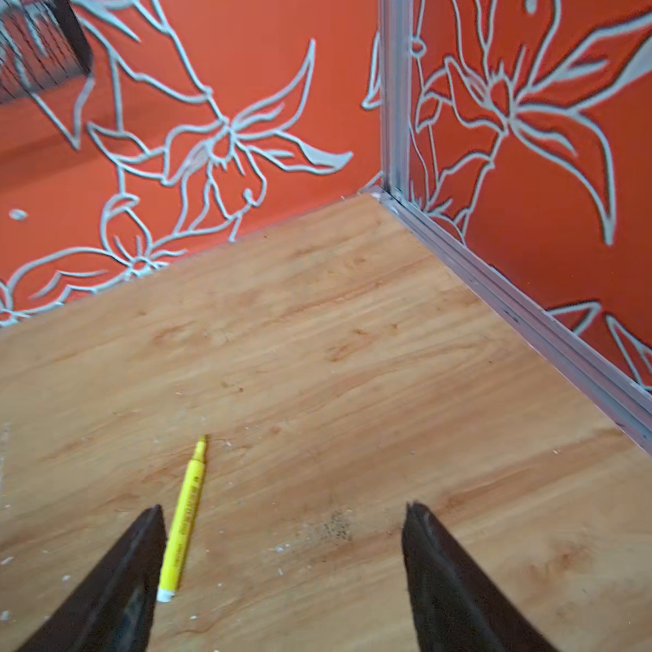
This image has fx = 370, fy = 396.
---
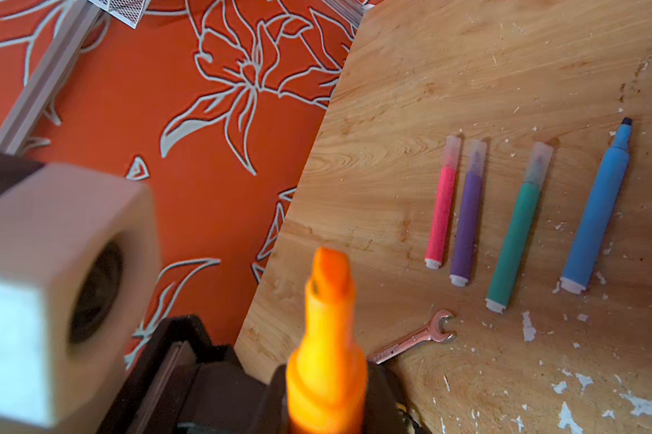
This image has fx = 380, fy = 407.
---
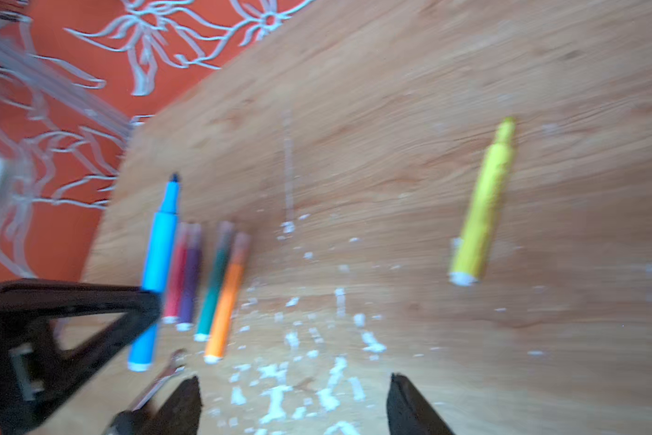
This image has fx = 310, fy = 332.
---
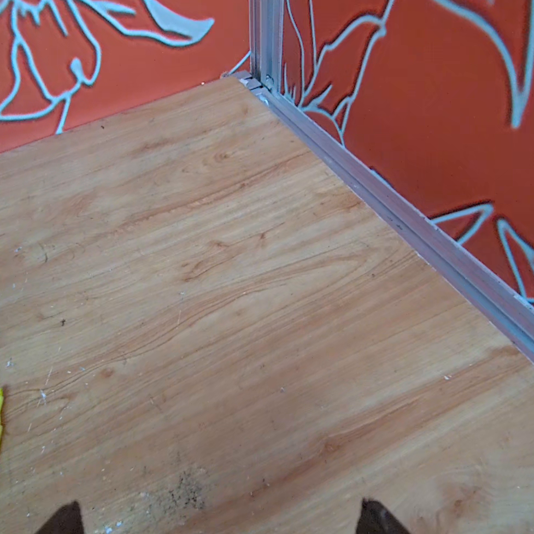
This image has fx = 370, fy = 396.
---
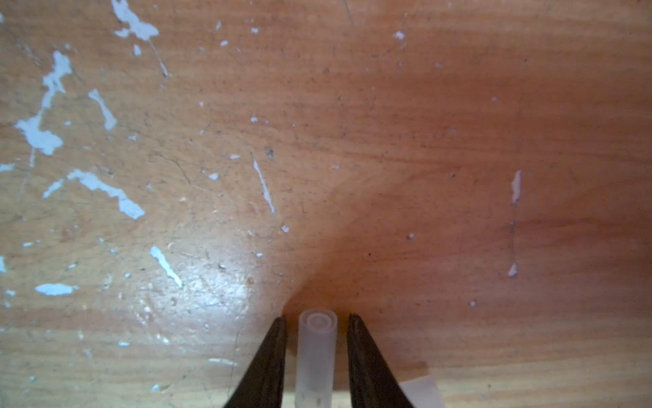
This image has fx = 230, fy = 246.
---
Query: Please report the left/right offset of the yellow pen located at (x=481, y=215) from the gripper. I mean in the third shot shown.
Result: right 13.0 cm
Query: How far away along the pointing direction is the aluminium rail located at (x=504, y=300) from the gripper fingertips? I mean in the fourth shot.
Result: ~23.1 cm
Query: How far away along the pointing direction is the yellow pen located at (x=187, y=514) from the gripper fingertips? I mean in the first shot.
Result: ~14.3 cm
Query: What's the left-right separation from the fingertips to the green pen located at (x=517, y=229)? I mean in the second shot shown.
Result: right 15.3 cm
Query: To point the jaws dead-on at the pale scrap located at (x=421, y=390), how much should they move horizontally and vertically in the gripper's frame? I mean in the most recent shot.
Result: right 4.6 cm, down 2.7 cm
